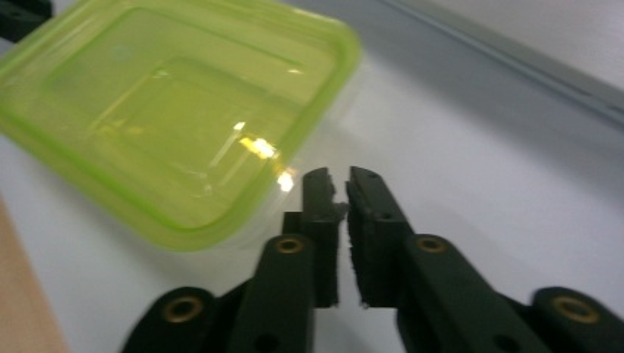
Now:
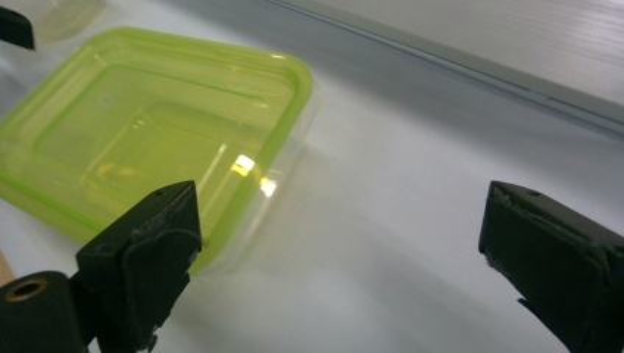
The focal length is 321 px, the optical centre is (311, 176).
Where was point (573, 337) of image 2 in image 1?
on the gripper
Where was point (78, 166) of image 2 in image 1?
[90, 115]
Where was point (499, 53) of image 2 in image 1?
[564, 51]
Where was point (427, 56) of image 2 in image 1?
[479, 45]
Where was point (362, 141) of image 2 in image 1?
[398, 128]
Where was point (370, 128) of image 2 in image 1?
[408, 115]
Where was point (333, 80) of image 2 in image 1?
[372, 58]
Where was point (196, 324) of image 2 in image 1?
hidden
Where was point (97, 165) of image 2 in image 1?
[110, 116]
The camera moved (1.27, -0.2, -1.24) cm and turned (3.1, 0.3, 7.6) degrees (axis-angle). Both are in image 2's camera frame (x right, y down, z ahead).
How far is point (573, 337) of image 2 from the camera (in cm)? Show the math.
Match in image 1: it moves with the camera, so can't triangulate
Estimated depth: about 6.3 cm
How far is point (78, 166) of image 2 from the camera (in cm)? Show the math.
Match in image 1: (90, 115)
Lens distortion: small
With the camera's turn undone = (90, 115) rotated by (-3.1, -0.3, -7.6) degrees = (84, 162)
Parallax in x = 84 - 78 = 6 px, too small to triangulate
Estimated depth: about 20.2 cm
